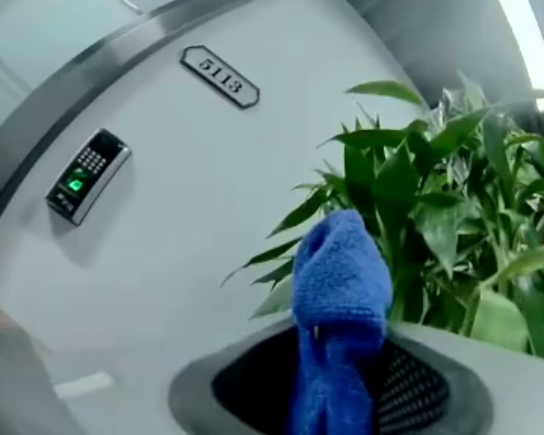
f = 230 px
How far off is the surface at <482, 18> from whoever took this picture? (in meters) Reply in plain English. I'd say 0.837 metres.
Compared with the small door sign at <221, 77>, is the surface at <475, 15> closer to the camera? No
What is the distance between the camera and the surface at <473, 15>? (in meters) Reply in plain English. It's 0.864 metres away.
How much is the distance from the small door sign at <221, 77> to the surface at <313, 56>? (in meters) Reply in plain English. roughly 0.501 metres
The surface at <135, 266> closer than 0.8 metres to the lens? Yes
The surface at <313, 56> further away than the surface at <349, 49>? No
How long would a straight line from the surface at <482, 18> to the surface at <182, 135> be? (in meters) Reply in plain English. 2.107 metres
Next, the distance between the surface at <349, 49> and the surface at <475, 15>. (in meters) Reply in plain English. Best guess: 1.115 metres.
